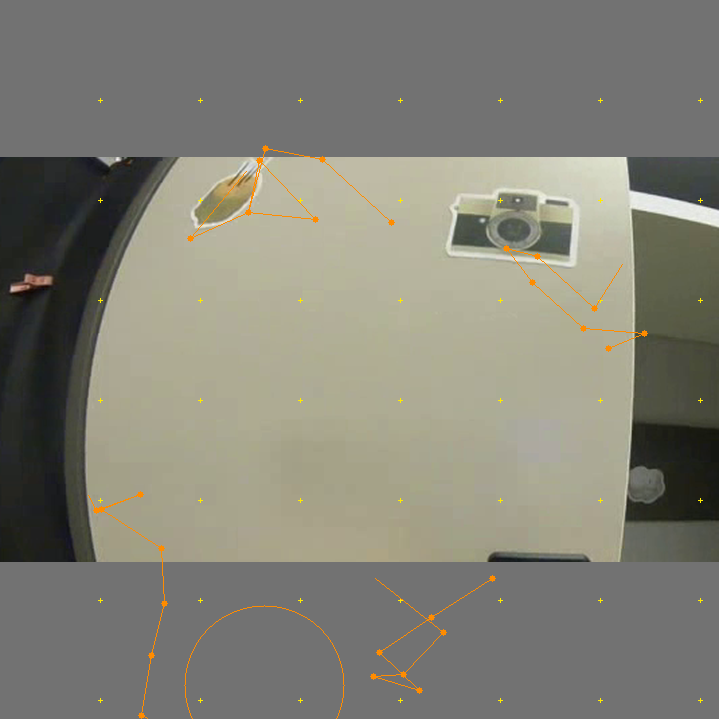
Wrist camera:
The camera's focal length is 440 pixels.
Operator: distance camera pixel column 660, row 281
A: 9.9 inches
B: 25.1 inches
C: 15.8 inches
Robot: A
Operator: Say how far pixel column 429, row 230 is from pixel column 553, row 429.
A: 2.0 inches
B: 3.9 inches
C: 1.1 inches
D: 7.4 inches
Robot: B
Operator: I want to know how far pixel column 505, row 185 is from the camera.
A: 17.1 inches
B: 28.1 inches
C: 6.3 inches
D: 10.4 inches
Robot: C
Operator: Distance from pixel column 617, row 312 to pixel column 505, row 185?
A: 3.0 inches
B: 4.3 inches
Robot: A
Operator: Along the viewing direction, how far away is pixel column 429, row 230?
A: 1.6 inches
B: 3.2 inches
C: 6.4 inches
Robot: C
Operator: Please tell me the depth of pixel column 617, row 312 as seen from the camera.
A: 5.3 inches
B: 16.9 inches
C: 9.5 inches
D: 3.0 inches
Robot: A
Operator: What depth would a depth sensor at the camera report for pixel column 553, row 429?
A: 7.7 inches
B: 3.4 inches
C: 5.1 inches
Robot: C
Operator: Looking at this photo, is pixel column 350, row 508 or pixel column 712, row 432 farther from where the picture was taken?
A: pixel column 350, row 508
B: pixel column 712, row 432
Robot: B
